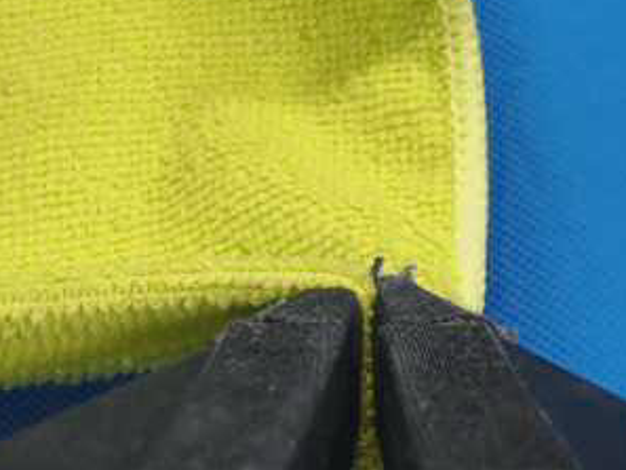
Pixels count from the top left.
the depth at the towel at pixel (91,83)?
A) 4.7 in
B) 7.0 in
B)
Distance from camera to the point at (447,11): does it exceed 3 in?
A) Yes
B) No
A)
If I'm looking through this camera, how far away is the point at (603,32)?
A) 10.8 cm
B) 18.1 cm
B)
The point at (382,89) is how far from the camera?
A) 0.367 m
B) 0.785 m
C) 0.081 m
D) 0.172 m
D)
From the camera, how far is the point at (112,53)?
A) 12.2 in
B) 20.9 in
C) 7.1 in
C)
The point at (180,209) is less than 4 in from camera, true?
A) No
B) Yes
A)
